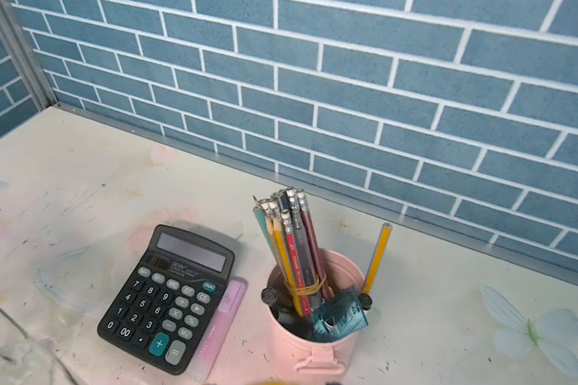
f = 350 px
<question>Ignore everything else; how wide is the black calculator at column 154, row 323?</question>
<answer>Somewhere near 11.8 centimetres.</answer>
